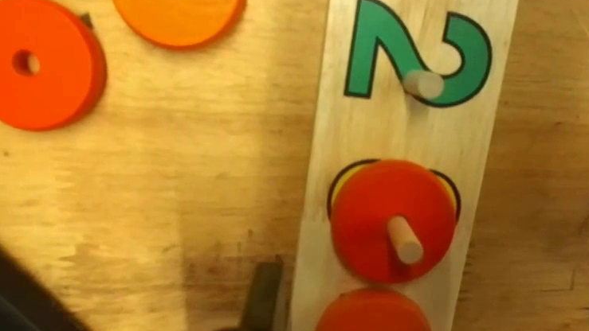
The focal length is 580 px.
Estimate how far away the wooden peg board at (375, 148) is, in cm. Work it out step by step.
Actual span ≈ 5.3 cm
Edge pixels: (313, 136), (483, 169)
Span in the image = √((483 - 313)² + (169 - 136)²) = 173 px
Distance from the camera = focal length × actual span / span in the image = 580 × 5.3 / 173 = 17.8 cm
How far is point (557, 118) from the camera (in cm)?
18.8
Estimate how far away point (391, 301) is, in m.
0.18
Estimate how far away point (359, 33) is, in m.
0.16
